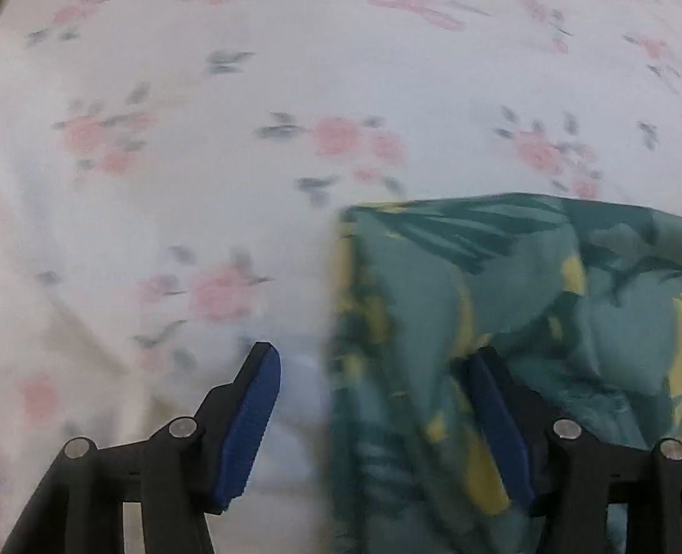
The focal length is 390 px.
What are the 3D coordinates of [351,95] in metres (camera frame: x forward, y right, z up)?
(0.148, 0.003, 0.075)

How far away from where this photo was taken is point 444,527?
99mm

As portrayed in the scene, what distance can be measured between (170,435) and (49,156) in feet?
0.499

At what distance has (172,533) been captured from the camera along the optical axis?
0.168ft

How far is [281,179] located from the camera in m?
0.138

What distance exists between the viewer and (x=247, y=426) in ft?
0.288

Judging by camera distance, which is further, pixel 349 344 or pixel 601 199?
pixel 601 199

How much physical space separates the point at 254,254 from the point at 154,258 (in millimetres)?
39

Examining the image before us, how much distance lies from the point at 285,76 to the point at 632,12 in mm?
267

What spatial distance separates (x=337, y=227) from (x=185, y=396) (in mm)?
79

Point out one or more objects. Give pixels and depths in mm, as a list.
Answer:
- floral bed sheet (307, 73): 150 mm

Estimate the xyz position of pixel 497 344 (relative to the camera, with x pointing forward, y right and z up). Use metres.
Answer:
(0.112, 0.048, -0.021)

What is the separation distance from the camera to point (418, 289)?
0.377 feet

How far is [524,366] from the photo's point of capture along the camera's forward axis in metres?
0.110

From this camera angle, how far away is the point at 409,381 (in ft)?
0.353

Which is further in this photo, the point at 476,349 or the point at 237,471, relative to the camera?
the point at 476,349

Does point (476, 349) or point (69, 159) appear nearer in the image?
point (476, 349)

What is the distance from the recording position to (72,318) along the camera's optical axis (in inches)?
4.89
